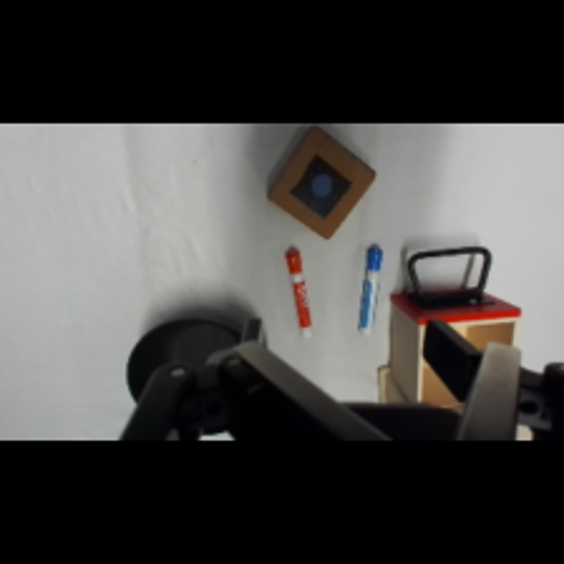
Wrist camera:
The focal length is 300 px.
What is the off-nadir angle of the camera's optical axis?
20 deg
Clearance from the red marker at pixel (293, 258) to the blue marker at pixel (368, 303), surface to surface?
7cm
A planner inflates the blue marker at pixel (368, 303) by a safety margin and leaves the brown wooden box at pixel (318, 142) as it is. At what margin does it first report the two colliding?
6cm
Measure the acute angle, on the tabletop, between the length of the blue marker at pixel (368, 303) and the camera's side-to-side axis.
89 deg
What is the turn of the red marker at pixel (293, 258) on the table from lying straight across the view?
79 deg
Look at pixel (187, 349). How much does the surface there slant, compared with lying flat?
1 deg
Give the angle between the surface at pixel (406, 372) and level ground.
89 deg
